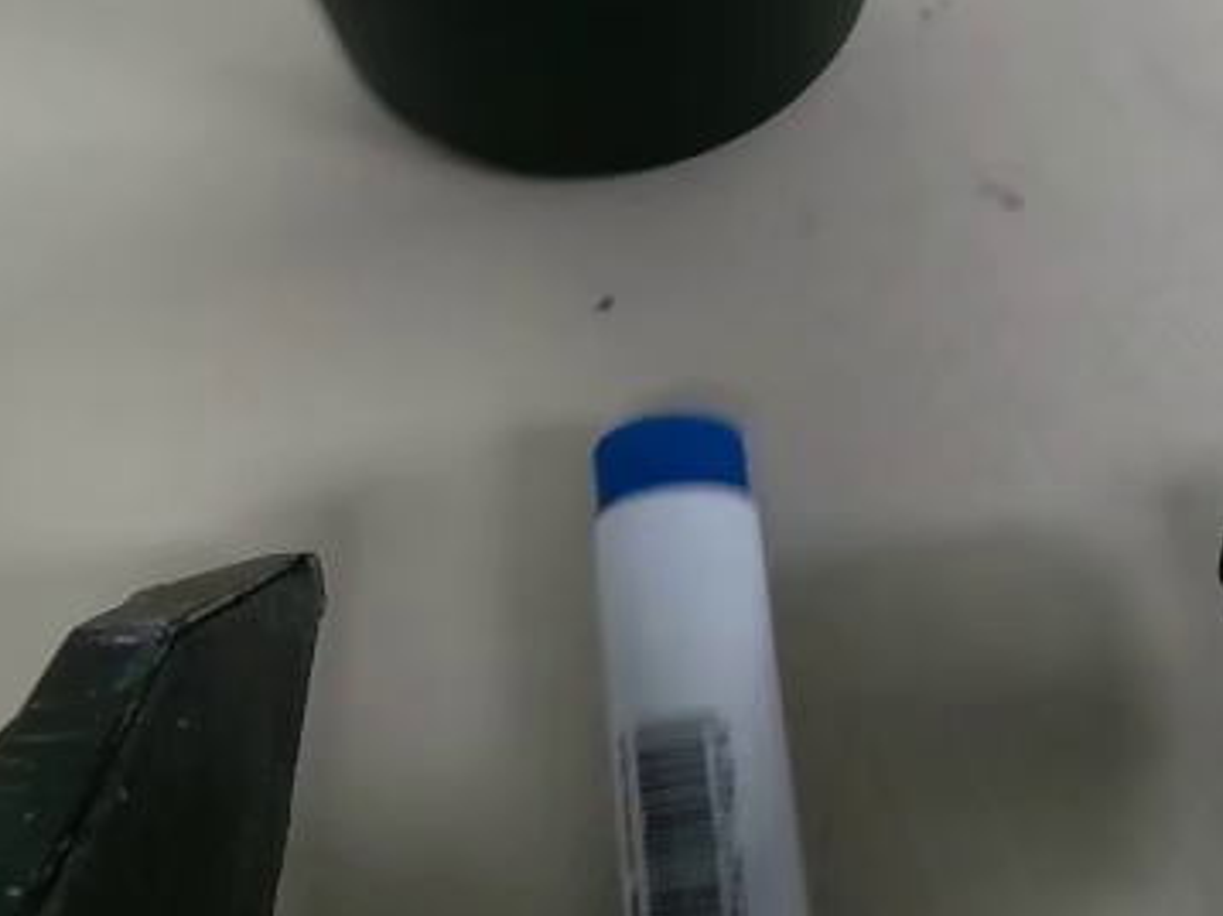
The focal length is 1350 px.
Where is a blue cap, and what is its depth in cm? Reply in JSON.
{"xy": [667, 449], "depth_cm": 11.4}
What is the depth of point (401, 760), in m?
0.118
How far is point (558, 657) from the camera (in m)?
0.121
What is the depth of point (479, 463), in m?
0.129
